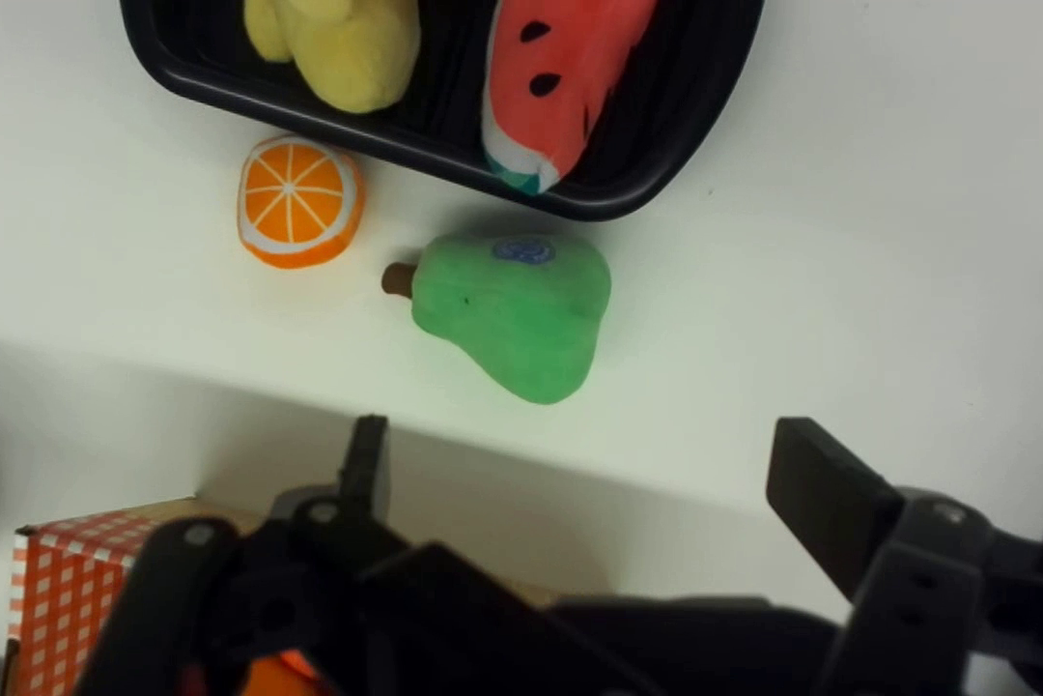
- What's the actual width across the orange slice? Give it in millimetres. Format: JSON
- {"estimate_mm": 52}
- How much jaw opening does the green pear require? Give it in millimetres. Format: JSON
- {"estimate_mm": 78}
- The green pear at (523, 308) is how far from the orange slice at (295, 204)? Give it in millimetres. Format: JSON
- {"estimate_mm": 103}
